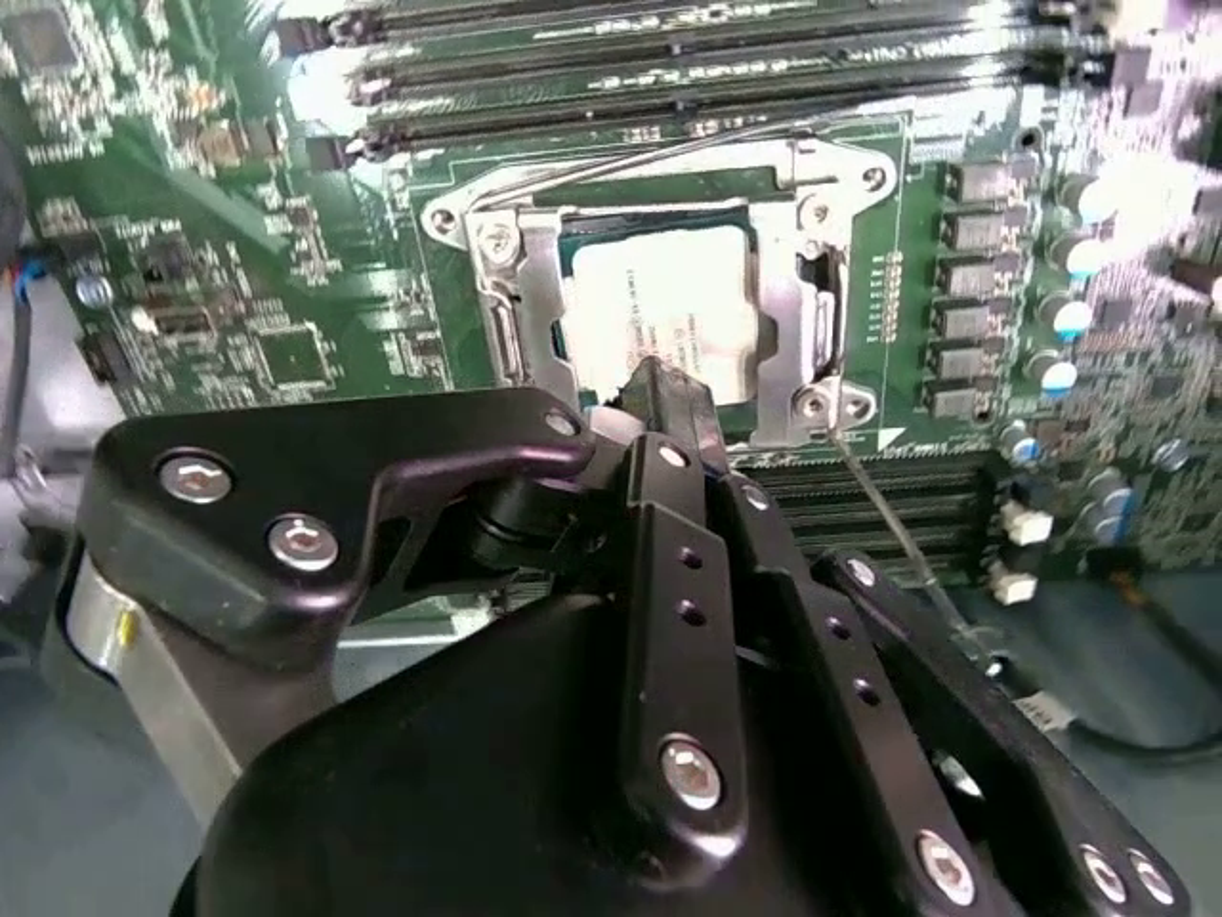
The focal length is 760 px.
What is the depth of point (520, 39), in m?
0.148
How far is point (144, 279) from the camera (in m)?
0.171
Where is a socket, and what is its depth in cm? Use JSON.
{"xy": [526, 287], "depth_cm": 17.1}
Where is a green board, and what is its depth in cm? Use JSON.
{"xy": [193, 287], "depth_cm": 17.8}
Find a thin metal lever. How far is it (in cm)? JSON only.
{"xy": [884, 511], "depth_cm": 20.6}
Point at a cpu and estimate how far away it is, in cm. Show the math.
Pixel: (659, 308)
Opposite edges: (564, 314), (757, 314)
Apparent span = 757 - 564 = 193 px
Real span: about 4.4 cm
Depth = focal length * real span / apparent span = 760 * 4.4 / 193 = 17.3 cm
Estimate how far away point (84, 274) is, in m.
0.179
